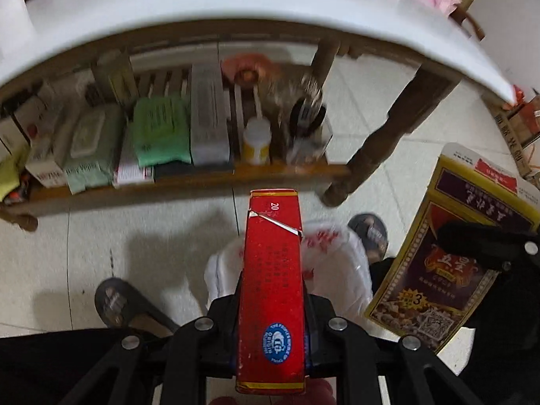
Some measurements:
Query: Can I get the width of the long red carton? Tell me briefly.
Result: I'd put it at 23 mm.
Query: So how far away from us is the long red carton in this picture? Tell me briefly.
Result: 85 mm from the camera.
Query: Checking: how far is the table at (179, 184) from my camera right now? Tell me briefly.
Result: Depth: 417 mm.
